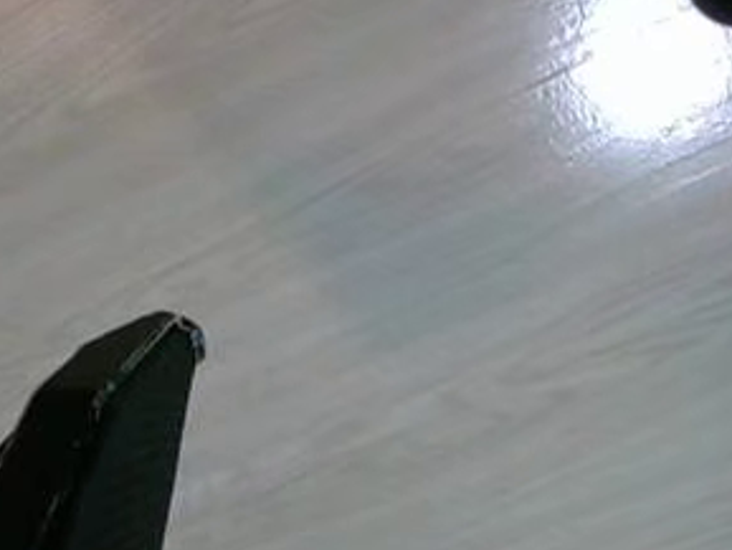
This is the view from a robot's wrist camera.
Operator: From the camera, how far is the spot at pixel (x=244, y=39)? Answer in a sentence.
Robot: The distance from the camera to the spot at pixel (x=244, y=39) is 59.8 cm.
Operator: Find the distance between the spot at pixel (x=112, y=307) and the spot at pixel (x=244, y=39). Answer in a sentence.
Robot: Between the spot at pixel (x=112, y=307) and the spot at pixel (x=244, y=39), the distance is 21.0 cm.
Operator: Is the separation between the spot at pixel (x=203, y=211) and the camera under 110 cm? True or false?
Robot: true
